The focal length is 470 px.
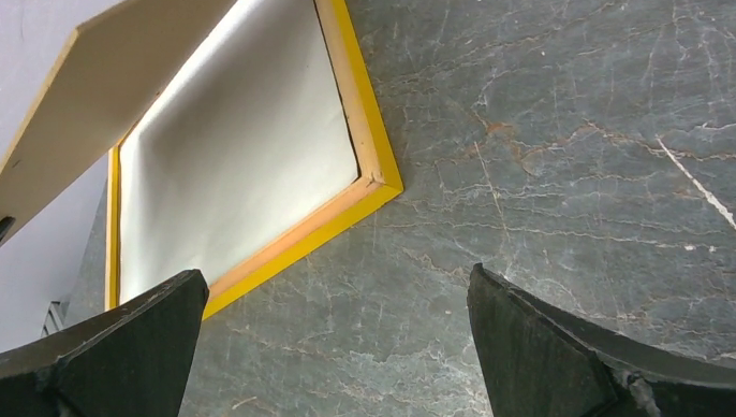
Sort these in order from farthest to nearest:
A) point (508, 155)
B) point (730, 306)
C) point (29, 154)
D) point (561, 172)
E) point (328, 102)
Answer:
point (328, 102), point (29, 154), point (508, 155), point (561, 172), point (730, 306)

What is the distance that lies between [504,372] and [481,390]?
0.432 ft

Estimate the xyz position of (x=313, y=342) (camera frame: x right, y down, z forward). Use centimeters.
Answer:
(-3.8, 9.4, 32.2)

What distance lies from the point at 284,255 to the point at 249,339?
0.08m

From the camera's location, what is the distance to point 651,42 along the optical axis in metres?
0.22

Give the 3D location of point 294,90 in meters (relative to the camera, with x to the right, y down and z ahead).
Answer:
(-0.063, -0.100, 0.398)

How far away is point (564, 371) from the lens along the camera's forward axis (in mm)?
86

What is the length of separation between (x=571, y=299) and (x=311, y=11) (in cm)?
31.6

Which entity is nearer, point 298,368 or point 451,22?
point 451,22

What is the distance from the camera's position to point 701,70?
0.21 meters

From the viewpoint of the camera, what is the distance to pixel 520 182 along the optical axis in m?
0.25

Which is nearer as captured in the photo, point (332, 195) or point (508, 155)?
point (508, 155)

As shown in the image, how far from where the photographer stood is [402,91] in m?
0.32

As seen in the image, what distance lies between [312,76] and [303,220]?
0.411ft

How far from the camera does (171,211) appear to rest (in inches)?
20.22

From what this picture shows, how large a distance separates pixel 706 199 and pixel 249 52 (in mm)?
404

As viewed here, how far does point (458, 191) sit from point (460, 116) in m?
0.05

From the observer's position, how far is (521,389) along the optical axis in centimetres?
10.5

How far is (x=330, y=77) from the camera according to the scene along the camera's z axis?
0.37m

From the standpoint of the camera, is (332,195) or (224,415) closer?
(332,195)

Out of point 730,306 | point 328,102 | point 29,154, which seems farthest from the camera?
point 328,102

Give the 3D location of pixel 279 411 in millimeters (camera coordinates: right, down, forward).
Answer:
(-65, 148, 329)

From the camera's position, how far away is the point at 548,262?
22.9 cm
